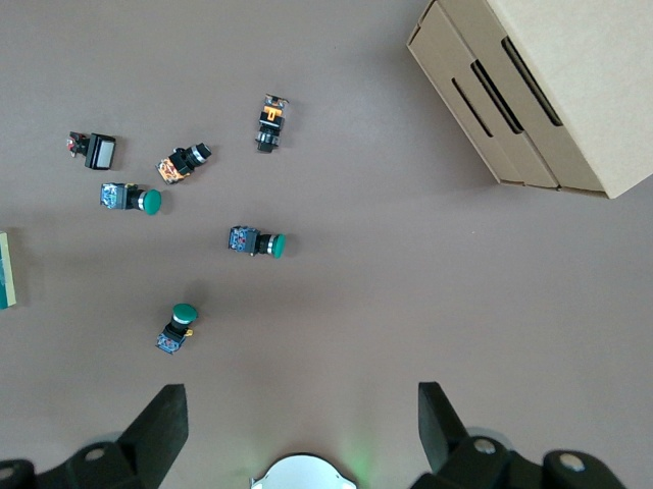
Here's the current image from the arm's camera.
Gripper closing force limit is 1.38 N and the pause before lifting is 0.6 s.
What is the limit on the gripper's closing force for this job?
The closing force limit is 1.38 N.
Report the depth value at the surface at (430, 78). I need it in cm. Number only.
55.3
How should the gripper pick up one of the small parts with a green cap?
Grip it gently around its body and avoid pressing on the cap.
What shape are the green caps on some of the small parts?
The green caps are round, like flat discs.
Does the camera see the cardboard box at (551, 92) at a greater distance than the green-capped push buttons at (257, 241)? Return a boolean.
false
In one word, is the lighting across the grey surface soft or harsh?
Soft
